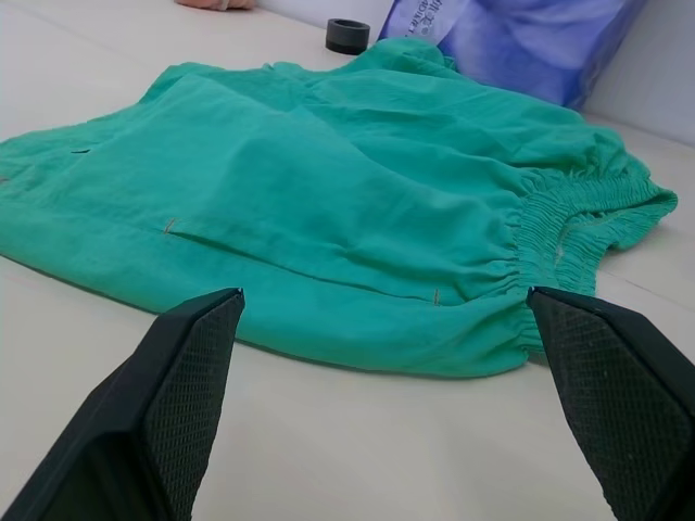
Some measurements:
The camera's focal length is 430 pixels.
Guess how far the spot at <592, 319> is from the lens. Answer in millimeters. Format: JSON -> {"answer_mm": 77}
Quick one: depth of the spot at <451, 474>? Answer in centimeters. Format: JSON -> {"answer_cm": 13.4}
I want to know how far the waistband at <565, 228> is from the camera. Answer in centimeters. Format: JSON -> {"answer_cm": 26.3}
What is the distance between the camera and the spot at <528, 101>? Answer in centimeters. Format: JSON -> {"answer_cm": 34.8}
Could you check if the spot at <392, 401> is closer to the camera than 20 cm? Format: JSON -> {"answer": true}
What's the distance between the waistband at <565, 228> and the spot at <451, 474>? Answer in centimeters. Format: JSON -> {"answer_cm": 18.8}
